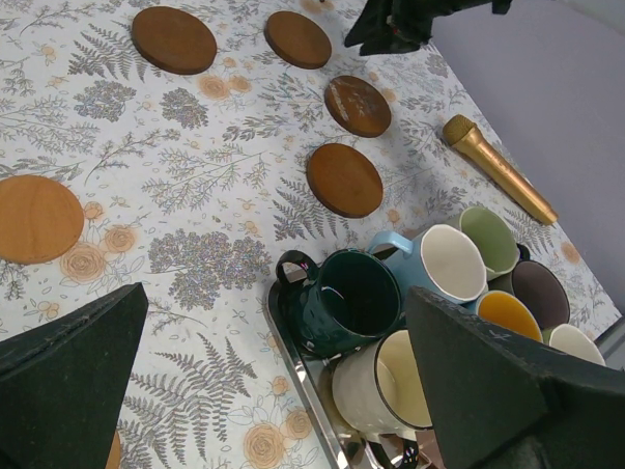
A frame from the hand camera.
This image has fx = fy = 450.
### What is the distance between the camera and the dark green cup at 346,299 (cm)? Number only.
48.7

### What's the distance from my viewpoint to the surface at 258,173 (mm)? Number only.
539

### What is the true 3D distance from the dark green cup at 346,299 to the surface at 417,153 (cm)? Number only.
31.2

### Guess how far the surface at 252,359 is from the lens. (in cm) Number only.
43.2

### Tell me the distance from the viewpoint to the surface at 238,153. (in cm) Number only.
54.0

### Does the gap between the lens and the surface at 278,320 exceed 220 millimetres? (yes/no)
Yes.

